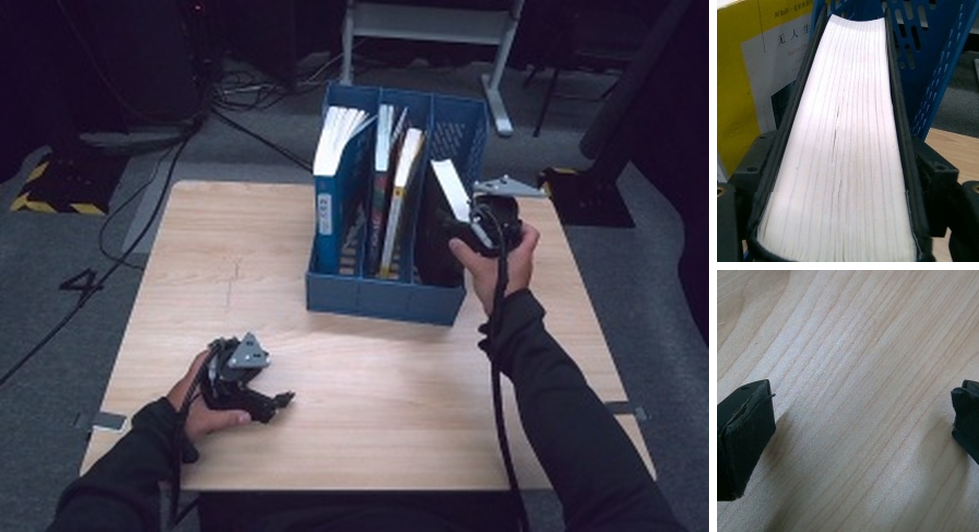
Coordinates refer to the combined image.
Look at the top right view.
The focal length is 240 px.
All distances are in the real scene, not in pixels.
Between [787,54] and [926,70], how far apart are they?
0.441 ft

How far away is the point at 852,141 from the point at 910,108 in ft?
0.640

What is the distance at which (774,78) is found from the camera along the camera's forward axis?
0.535 feet

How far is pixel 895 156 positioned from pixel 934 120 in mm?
1450

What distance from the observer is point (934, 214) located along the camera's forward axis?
0.076 meters

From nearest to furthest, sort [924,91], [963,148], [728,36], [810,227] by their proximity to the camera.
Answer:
1. [810,227]
2. [728,36]
3. [924,91]
4. [963,148]

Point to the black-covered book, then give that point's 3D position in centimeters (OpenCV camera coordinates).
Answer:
(841,142), at (-0.3, 0.4, 8.2)

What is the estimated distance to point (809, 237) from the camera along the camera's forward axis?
0.061 metres

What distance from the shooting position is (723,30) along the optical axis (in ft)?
0.367

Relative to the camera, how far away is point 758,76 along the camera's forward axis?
0.148m

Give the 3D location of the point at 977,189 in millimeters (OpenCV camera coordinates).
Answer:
(35, 16, 70)

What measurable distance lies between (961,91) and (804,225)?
1806 millimetres

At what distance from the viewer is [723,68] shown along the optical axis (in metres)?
0.122

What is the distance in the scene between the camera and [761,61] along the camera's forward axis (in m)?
0.145

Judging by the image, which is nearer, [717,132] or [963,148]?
[717,132]

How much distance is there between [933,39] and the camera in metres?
0.216

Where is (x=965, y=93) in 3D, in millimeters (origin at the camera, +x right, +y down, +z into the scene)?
(755, -246, 1662)

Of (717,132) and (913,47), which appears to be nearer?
(717,132)
